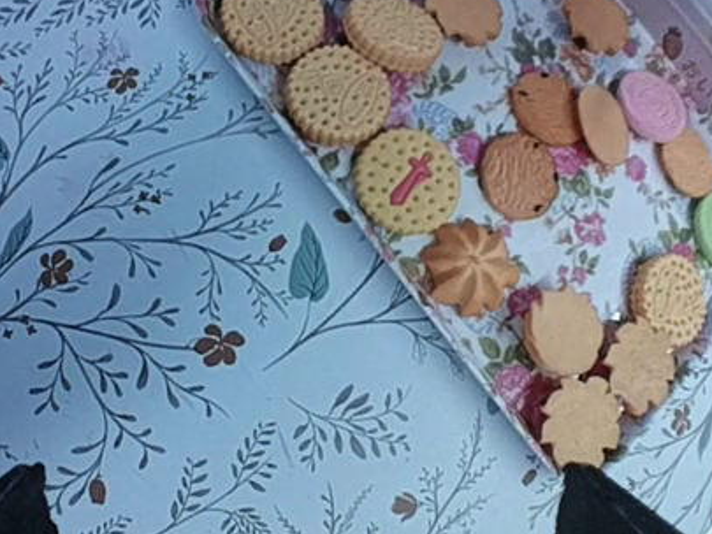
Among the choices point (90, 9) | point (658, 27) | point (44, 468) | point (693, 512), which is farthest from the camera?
point (658, 27)

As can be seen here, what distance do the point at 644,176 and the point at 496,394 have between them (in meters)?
0.147

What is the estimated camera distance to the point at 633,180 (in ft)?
0.965

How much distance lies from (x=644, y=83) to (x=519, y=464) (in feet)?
0.691

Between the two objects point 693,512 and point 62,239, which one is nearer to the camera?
point 62,239

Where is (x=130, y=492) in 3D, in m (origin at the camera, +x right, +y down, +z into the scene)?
(-0.089, 0.093, 0.220)

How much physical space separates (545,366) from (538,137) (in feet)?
0.361

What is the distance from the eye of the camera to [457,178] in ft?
0.860

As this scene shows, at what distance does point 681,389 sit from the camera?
286 millimetres

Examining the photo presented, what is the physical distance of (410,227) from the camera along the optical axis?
9.98 inches

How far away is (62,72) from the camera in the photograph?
240 millimetres

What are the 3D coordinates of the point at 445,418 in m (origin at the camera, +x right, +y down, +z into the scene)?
(0.039, 0.066, 0.255)

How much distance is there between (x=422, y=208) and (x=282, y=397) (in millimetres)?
100

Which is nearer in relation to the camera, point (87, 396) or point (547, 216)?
point (87, 396)

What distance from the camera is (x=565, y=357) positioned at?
0.822 ft

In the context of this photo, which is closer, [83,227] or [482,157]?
[83,227]

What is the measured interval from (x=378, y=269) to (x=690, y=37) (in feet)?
0.725

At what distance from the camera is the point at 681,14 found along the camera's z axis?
0.917 feet

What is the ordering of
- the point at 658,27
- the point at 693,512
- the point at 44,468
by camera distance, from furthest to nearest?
the point at 658,27 → the point at 693,512 → the point at 44,468

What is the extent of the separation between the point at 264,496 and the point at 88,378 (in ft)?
0.282

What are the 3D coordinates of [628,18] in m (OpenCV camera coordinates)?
(0.161, -0.139, 0.303)

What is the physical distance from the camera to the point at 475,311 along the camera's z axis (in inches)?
10.17

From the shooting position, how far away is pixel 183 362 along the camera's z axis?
0.234 metres
